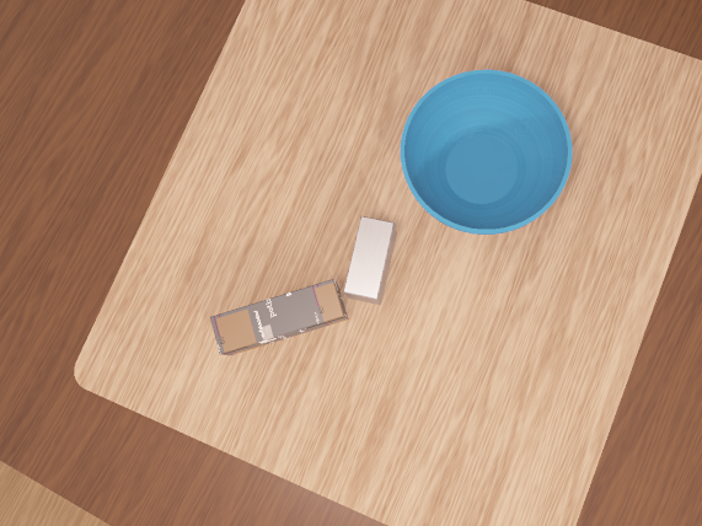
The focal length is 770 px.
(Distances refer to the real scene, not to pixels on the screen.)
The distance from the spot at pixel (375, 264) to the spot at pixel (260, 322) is 103 millimetres.
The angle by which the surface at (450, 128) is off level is 47°.
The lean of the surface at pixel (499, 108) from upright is 37°.
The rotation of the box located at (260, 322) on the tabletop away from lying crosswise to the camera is 16°.
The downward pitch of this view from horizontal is 79°.
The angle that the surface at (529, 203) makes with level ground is 56°.
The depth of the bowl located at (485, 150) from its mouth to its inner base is 56 millimetres.
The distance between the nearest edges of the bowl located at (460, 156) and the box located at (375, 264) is 24 millimetres.
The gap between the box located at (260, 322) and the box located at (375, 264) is 6 millimetres.
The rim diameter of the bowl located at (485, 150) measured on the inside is 125 millimetres.
